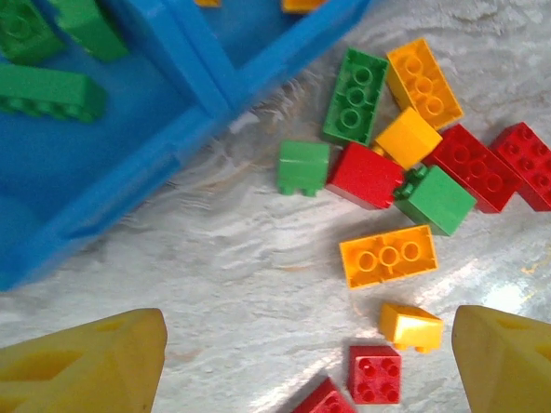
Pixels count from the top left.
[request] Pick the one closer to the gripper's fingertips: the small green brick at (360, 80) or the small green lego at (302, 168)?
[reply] the small green lego
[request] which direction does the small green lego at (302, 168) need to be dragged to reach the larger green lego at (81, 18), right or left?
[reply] left
